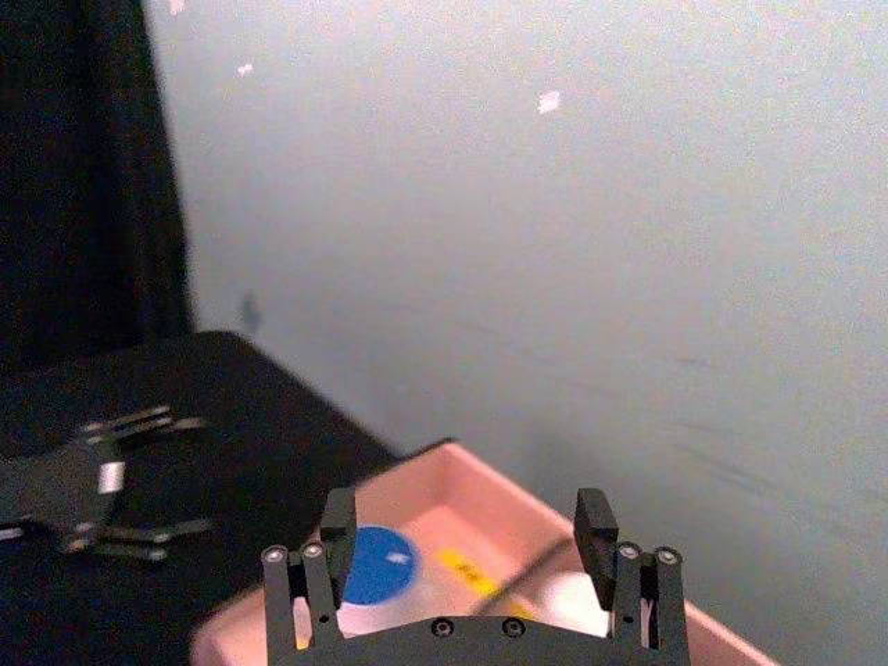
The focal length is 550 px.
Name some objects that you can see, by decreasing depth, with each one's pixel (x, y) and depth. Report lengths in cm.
- pink box: [473, 530], 38.3 cm
- yellow object: [468, 572], 35.0 cm
- white round object: [568, 600], 20.4 cm

